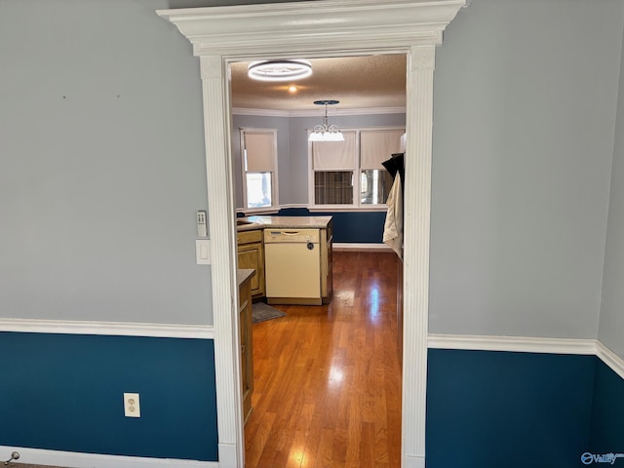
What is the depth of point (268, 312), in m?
4.71
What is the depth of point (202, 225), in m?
2.05
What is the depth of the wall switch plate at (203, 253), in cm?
207.2
